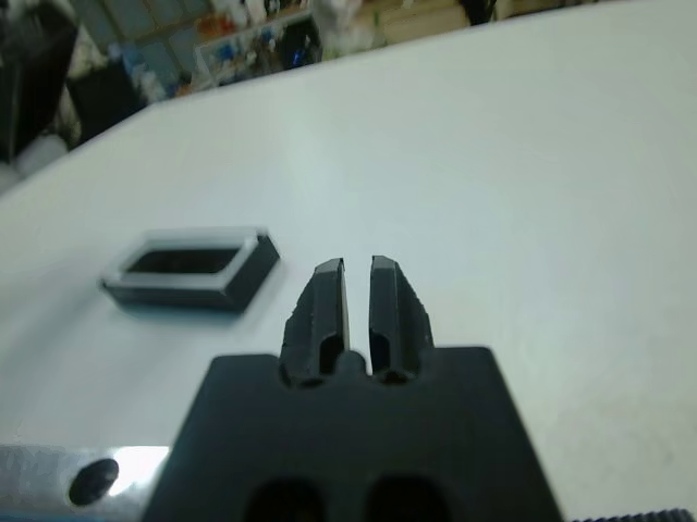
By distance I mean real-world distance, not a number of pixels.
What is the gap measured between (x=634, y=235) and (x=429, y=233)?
0.10m

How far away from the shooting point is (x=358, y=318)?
6.21 inches

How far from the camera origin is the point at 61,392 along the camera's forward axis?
6.80 inches

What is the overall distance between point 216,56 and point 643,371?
15.569 ft

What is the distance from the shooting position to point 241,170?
338 millimetres

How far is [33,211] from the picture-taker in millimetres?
446

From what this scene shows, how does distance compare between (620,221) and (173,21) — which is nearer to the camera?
(620,221)

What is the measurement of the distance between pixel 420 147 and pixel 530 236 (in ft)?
0.46

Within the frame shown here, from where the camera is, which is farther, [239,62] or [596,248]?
[239,62]

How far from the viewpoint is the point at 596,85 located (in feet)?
0.86

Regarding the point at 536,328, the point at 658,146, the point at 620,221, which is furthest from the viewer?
the point at 658,146

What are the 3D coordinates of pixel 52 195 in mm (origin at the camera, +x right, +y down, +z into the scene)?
(-462, -126, 476)

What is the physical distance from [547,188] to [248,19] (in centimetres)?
389.6

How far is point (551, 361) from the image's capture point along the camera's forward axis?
0.388 feet

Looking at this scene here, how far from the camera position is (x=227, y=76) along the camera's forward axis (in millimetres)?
3792

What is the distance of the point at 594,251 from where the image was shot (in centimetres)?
14.8

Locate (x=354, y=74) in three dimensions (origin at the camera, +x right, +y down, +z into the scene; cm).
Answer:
(-0.9, -31.5, 49.6)

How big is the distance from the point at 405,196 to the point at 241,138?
29.6cm

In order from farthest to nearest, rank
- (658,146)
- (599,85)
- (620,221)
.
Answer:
(599,85) > (658,146) > (620,221)

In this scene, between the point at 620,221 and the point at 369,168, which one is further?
the point at 369,168

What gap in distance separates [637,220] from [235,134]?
17.52 inches

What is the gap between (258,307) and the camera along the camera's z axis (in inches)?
7.09

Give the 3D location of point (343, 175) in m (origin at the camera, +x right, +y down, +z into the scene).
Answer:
(-0.014, -0.086, 0.268)
